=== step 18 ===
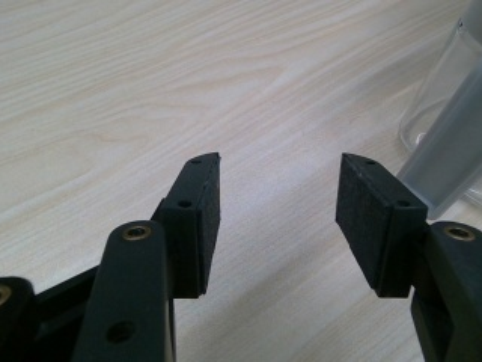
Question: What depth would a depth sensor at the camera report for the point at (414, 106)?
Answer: 15.3 cm

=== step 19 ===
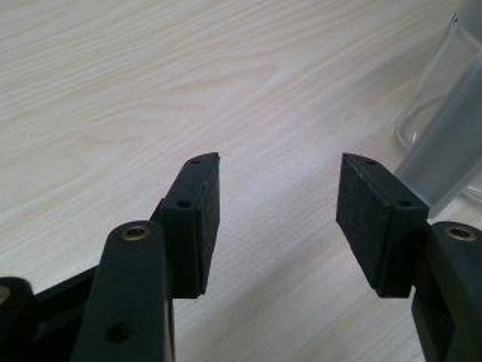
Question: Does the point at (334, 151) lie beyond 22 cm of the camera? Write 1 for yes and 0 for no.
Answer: 0

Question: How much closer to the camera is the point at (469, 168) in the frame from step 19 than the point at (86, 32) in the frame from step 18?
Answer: 13.1 cm

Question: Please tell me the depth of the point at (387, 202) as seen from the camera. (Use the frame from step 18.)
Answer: 7.6 cm

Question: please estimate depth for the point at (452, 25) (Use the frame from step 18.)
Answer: 23.4 cm

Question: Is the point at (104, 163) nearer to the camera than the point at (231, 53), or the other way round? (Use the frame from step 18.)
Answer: the point at (104, 163)

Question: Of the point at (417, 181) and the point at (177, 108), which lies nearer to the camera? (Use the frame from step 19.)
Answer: the point at (417, 181)

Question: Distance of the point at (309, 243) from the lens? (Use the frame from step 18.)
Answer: 14.6 cm

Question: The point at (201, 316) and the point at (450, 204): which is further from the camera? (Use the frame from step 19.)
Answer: the point at (450, 204)

